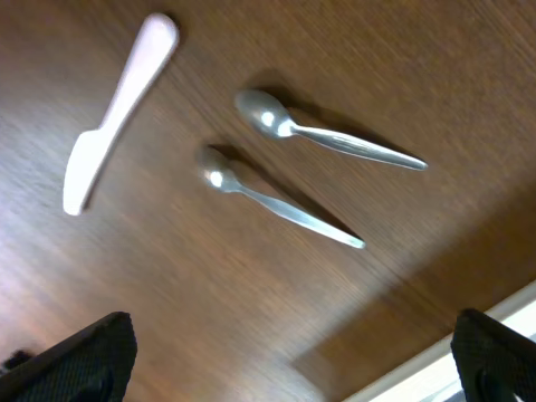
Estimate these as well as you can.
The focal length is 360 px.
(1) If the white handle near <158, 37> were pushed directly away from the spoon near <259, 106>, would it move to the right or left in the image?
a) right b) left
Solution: b) left
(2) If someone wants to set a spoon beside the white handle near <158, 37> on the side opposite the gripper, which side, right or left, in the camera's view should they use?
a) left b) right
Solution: a) left
